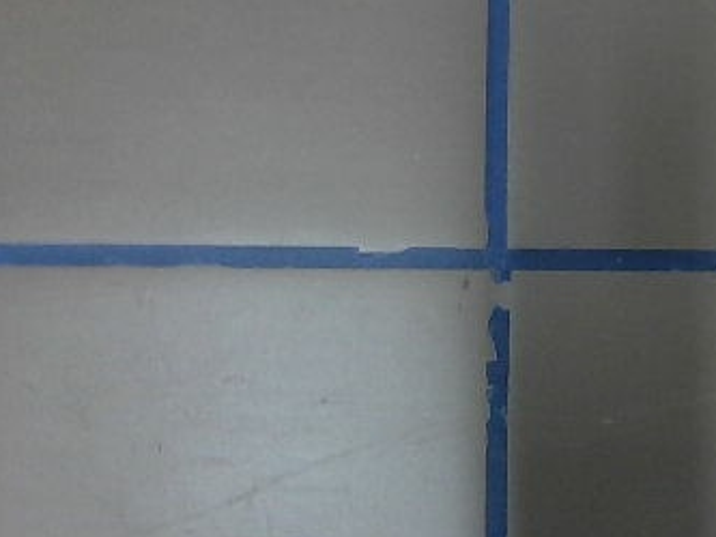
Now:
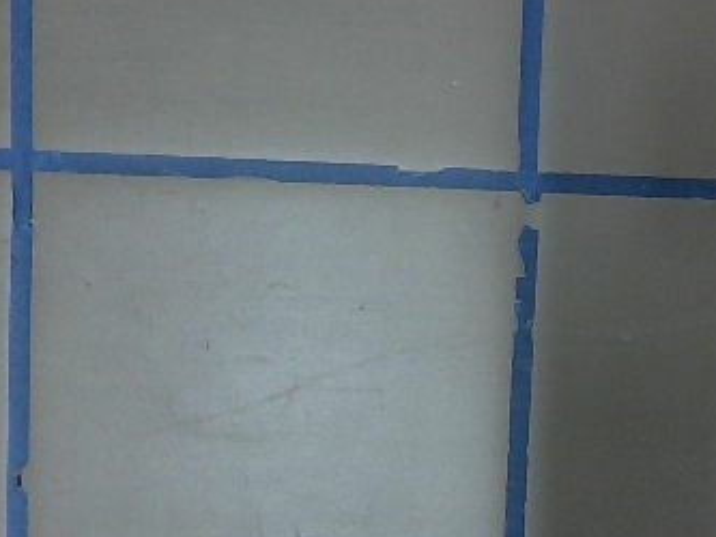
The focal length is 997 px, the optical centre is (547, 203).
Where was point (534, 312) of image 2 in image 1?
[508, 398]
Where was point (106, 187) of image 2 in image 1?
[47, 282]
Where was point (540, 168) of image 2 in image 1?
[510, 245]
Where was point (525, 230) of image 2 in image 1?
[496, 311]
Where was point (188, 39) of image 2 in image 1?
[131, 121]
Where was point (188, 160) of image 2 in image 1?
[134, 249]
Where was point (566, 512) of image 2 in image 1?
out of view
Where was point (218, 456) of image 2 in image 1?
out of view
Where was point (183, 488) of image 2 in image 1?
out of view
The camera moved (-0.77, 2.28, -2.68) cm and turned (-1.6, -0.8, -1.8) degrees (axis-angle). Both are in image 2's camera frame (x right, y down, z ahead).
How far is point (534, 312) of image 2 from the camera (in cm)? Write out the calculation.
Same point in image 1: (508, 398)
Lens distortion: small
Without the rotation = (508, 398) rotated by (1.6, 0.8, 1.8) degrees = (516, 368)
Shift in y = 368 − 312 = 56 px
Pixels from centre = 368 − 203 = 165 px
Depth = (focal length × move down − pixels from centre × move ahead) ÷ shift = (997 × 2.28 − 165 × (-2.68)) ÷ 56 = (2273.16 − (-442.2)) ÷ 56 = 2715.36 ÷ 56 = 48.5 cm
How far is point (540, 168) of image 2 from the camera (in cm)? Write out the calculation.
Same point in image 1: (510, 245)
Lens distortion: small
Without the rotation = (510, 245) rotated by (1.6, 0.8, 1.8) degrees = (523, 216)
Shift in y = 216 − 168 = 48 px
Pixels from centre = 216 − 203 = 13 px
Depth = (focal length × move down − pixels from centre × move ahead) ÷ shift = (997 × 2.28 − 13 × (-2.68)) ÷ 48 = (2273.16 − (-34.84)) ÷ 48 = 2308 ÷ 48 = 48.1 cm
